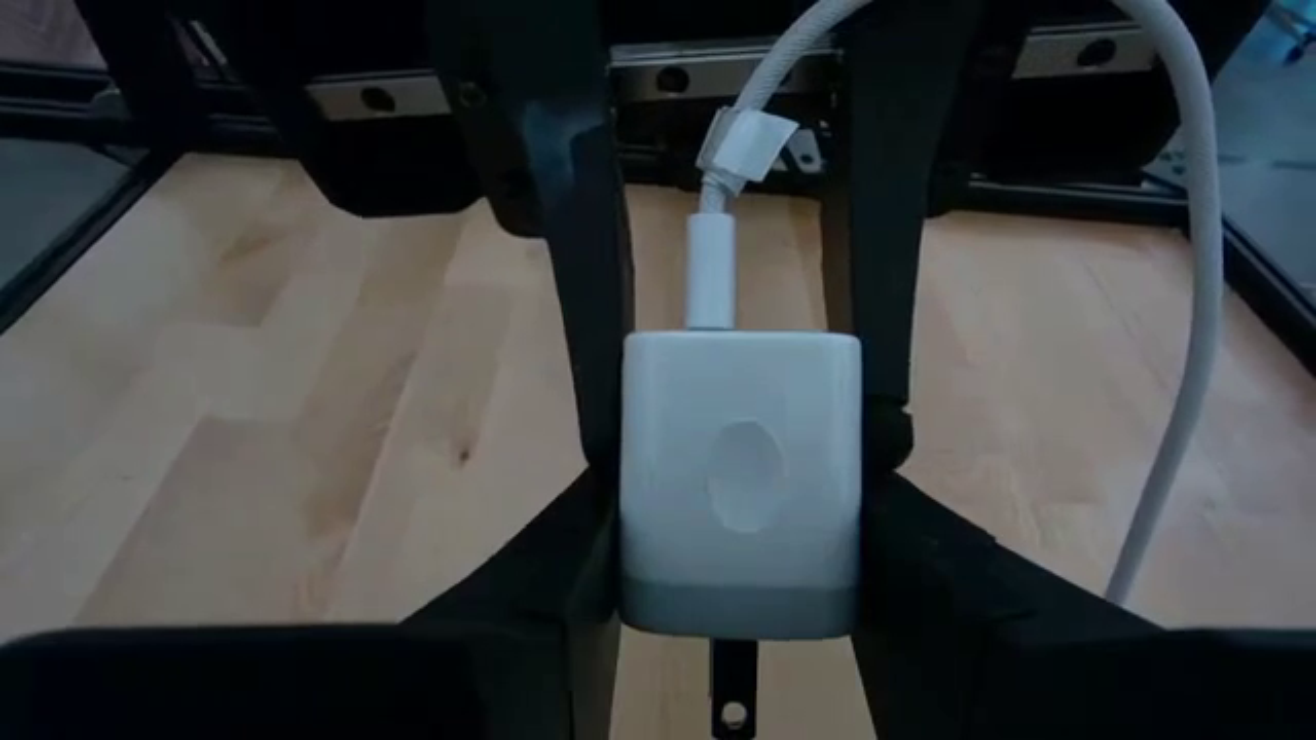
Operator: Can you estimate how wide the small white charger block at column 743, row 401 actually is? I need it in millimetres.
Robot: 32 millimetres
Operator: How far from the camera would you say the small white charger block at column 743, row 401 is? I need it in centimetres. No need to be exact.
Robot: 9 centimetres
